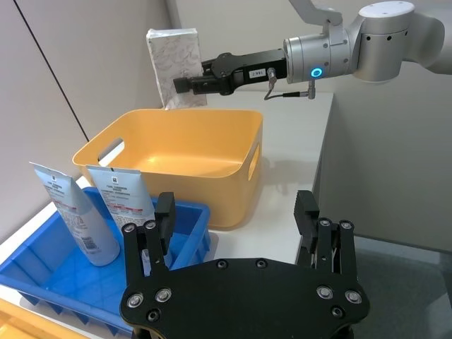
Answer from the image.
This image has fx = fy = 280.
<question>Determine the physical width of the tube.
A. 43 millimeters
B. 27 millimeters</question>
<answer>A</answer>
<question>Find the distance between the tall bin and the camera.
A. 194 millimeters
B. 595 millimeters
C. 410 millimeters
D. 282 millimeters</question>
<answer>B</answer>
<question>dist the tube @ column 71, row 205 to the carton @ column 175, row 56?
A. 379 millimeters
B. 225 millimeters</question>
<answer>B</answer>
